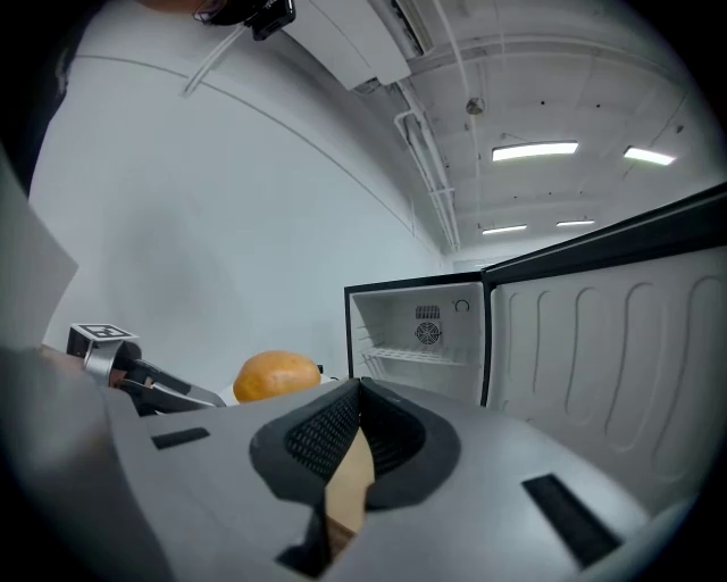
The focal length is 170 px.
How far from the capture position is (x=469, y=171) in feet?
7.922

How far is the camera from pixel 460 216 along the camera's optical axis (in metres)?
3.789

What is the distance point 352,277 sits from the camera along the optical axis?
1.046 meters

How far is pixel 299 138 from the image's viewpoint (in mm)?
717

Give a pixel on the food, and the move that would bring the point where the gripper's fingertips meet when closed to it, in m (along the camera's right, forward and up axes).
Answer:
[276, 375], offset (-0.071, 0.028, -0.021)

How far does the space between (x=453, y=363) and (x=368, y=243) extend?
3.366 feet

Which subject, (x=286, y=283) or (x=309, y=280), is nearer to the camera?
(x=286, y=283)

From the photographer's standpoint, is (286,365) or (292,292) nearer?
(286,365)

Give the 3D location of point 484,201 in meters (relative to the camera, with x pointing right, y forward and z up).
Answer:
(2.750, 3.165, 2.074)

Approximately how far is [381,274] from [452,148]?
8.270ft

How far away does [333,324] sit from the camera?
2.880 feet

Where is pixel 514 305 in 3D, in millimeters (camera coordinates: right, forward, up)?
(232, 215, -19)

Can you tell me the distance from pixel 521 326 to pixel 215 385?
0.767m

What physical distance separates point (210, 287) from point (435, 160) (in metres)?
2.253

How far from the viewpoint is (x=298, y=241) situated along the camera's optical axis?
2.389ft

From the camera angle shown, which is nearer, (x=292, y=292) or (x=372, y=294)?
(x=372, y=294)

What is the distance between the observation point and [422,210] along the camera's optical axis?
2869mm

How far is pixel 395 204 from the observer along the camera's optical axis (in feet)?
5.866
